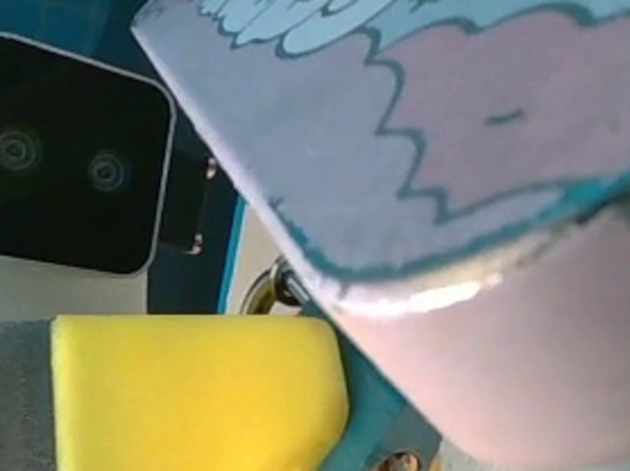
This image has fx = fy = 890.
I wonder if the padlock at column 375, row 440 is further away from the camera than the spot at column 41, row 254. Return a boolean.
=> false
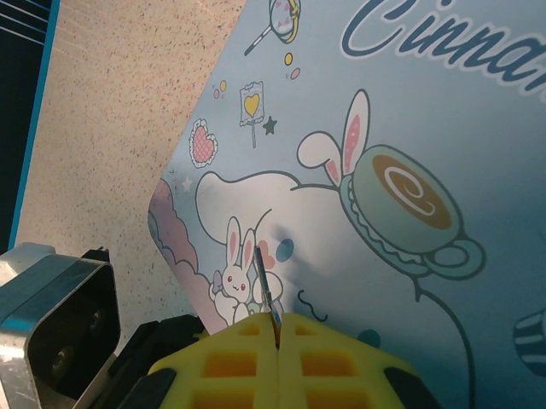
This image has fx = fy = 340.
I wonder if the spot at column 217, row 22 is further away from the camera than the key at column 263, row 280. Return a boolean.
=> true
